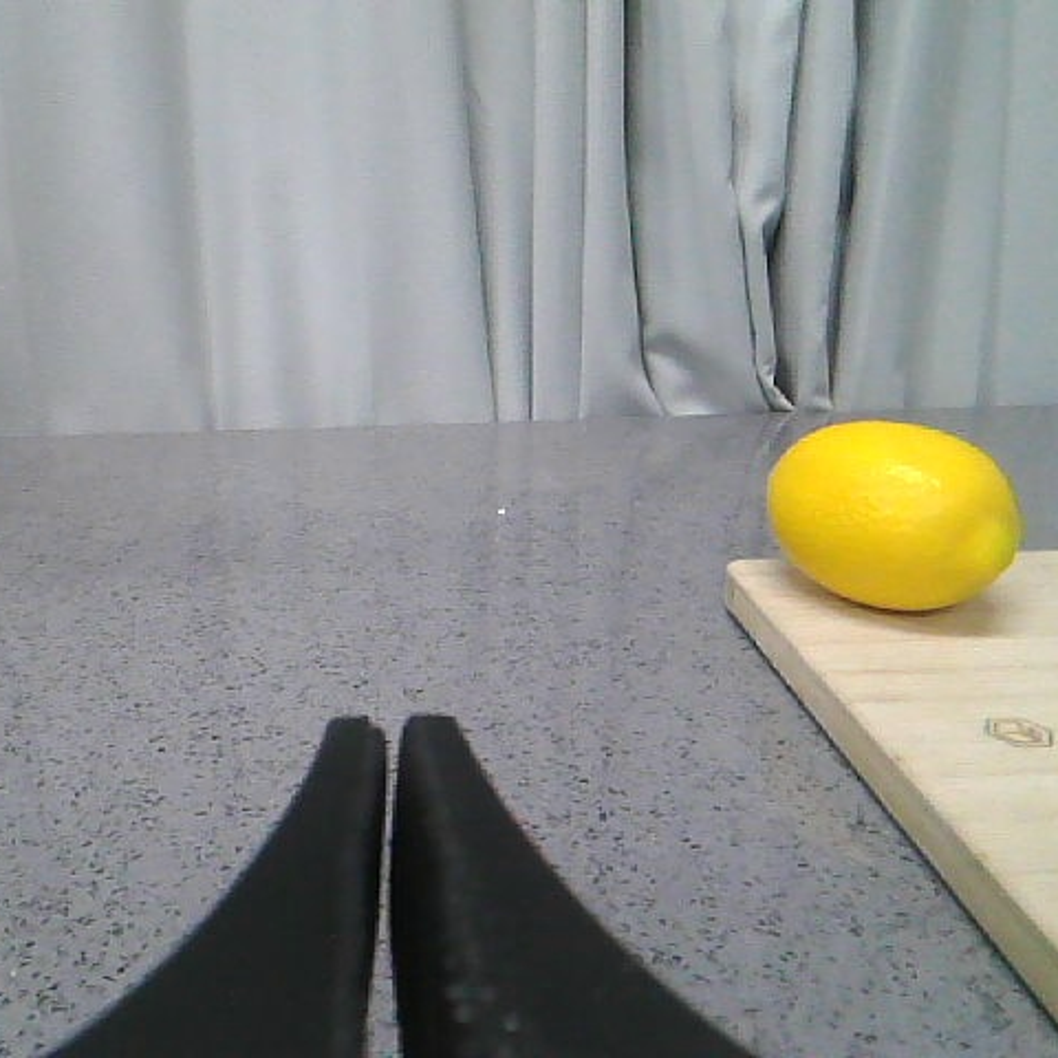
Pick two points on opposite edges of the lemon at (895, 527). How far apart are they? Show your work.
Actual size ≈ 6.6 cm
Edges: (895, 422), (895, 611)
Size in the image = 611 − 422 = 189 px
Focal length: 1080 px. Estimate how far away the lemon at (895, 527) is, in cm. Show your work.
Distance from the camera = focal length × actual size ÷ size in the image = 1080 × 6.6 ÷ 189 = 37.7 cm
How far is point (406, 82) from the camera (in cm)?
70.1
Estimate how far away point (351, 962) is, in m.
0.07
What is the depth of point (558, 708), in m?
0.36
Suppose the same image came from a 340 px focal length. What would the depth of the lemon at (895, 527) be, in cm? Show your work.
Distance from the camera = focal length × actual size ÷ size in the image = 340 × 6.6 ÷ 189 = 11.9 cm
